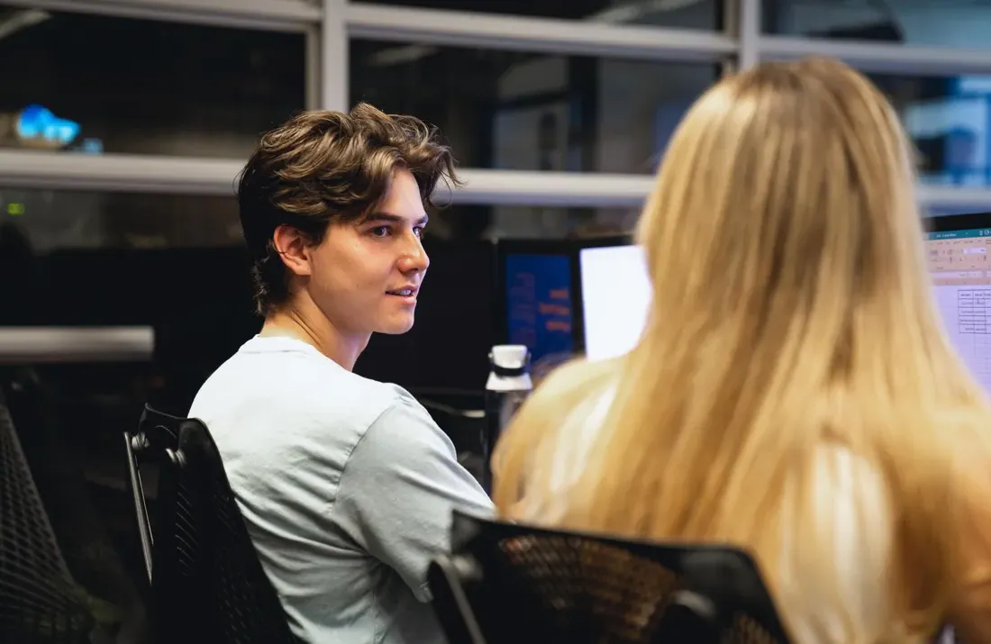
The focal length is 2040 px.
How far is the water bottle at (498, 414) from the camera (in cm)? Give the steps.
Edges: (504, 344), (489, 492)
True span ≈ 18.3 cm
Span in pixels = √((504 - 489)² + (492 - 344)²) = 149 px
Distance from the camera = focal length × true span / span in pixels = 2040 × 18.3 / 149 = 250.6 cm
